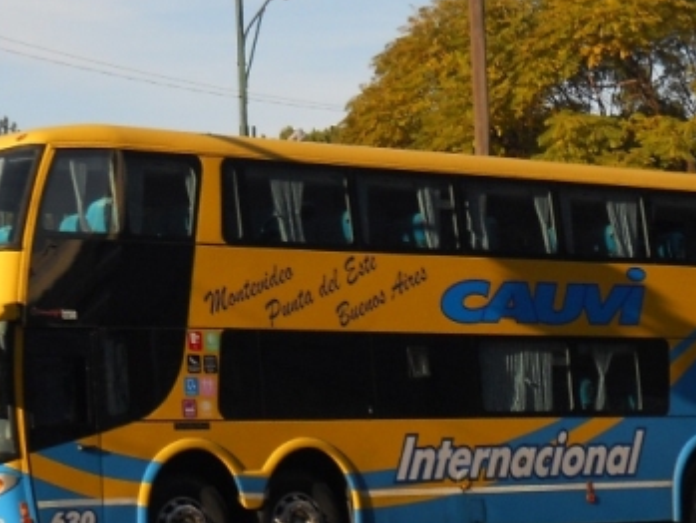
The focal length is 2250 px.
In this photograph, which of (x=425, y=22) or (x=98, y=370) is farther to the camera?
(x=425, y=22)

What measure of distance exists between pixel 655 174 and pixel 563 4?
12940mm

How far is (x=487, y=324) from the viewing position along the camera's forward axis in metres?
21.6

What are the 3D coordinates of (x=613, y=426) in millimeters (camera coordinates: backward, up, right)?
(-22453, -1654, 2661)

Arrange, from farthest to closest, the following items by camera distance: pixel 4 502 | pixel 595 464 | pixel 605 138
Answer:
pixel 605 138
pixel 595 464
pixel 4 502

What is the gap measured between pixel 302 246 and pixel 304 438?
5.65 feet

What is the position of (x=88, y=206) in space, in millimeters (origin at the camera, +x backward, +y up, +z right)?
(-19002, 460, -2166)

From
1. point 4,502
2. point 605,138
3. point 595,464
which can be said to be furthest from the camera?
point 605,138

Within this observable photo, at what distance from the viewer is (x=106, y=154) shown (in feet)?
62.7

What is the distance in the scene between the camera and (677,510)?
22.9 meters

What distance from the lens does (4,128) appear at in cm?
6714

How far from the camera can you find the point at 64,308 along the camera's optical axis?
18717 mm

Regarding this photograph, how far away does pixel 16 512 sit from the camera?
18147 mm

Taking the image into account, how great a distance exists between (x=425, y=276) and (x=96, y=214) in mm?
3595

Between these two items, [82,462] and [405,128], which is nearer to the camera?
[82,462]

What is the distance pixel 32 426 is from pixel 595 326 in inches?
253

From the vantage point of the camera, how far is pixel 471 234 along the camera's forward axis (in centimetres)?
2162

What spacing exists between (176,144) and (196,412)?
2321mm

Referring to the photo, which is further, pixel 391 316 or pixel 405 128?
pixel 405 128

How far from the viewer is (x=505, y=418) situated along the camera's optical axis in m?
21.7

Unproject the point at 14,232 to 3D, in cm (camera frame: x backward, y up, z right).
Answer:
(-1859, 24, -272)

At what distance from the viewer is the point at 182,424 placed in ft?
63.6

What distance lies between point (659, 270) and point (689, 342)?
82 cm
